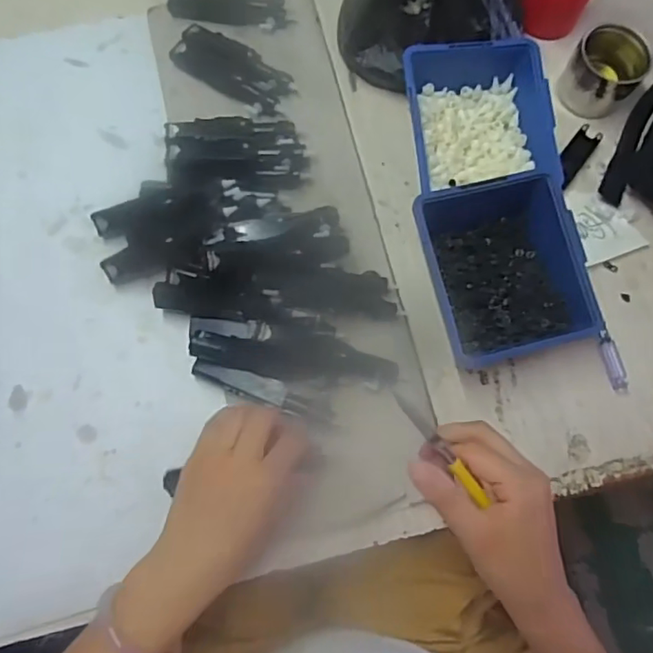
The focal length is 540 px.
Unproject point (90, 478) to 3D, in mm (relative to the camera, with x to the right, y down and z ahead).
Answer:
(-185, 119, 429)

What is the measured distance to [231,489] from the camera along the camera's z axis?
0.35 metres

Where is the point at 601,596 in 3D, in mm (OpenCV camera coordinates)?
(523, 513, 1019)

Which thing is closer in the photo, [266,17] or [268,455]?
[268,455]

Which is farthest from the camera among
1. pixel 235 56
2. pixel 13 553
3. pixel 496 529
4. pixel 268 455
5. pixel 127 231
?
pixel 235 56

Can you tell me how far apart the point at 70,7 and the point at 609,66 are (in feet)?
1.75

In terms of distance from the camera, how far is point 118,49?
0.55 m

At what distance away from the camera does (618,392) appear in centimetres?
44.4

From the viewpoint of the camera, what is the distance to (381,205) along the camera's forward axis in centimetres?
48.8

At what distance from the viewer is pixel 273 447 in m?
0.38

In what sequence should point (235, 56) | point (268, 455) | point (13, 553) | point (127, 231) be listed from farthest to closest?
1. point (235, 56)
2. point (127, 231)
3. point (13, 553)
4. point (268, 455)

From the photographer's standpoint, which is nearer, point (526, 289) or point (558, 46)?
point (526, 289)

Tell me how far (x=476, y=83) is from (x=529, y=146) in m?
0.08

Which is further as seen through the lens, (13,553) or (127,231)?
(127,231)

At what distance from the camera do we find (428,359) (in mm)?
452

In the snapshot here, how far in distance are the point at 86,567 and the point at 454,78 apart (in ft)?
1.67

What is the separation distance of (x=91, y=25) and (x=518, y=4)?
1.393 feet

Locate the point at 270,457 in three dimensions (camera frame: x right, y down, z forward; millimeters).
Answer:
(-38, 90, 372)

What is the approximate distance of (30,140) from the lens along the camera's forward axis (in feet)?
1.71

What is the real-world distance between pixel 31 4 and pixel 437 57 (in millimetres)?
417

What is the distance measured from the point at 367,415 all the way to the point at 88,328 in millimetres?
246

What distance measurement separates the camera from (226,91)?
1.724ft

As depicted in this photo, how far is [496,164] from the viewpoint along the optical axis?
478mm
